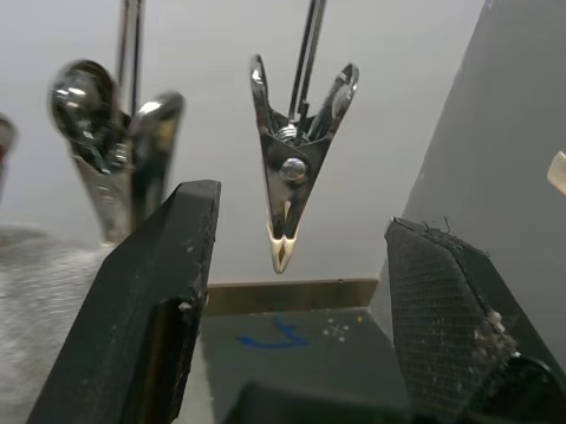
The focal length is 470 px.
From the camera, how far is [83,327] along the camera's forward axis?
63 millimetres

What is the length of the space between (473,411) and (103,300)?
5.5 centimetres

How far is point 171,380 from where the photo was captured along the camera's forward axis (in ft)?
0.228

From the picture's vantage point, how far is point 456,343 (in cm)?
7.5

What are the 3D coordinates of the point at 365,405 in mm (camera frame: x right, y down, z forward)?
(10, 23, 56)

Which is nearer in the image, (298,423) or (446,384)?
(298,423)

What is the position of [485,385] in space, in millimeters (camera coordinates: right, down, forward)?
(29, 25, 68)

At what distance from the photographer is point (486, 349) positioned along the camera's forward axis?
6.8 cm

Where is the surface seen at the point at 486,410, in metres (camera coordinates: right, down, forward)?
(0.028, 0.028, 0.067)

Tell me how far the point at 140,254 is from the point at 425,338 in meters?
0.051

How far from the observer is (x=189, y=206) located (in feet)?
0.282

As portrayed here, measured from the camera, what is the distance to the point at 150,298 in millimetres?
66

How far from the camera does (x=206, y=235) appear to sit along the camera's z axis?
0.257 feet

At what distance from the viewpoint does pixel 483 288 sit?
0.076 metres

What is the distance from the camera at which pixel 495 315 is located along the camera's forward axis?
71 mm

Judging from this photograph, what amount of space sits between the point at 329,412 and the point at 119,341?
28 mm
